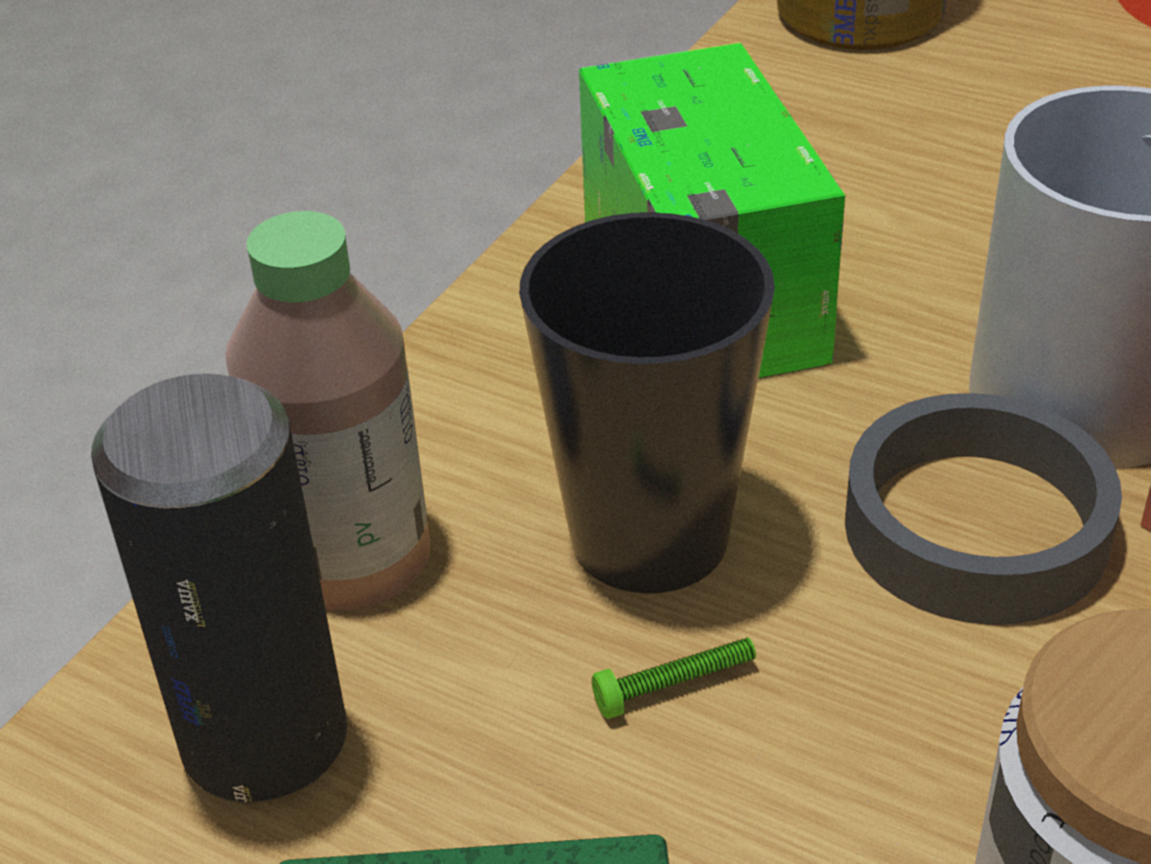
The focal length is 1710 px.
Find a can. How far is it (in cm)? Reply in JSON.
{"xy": [224, 582], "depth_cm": 46.1}
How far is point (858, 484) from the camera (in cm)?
59.1
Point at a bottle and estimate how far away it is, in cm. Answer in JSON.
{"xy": [338, 406], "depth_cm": 53.0}
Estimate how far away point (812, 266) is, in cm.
64.4
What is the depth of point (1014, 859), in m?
0.421
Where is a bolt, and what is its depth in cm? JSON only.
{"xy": [666, 675], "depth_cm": 54.8}
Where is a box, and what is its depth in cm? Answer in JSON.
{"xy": [722, 174], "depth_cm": 63.8}
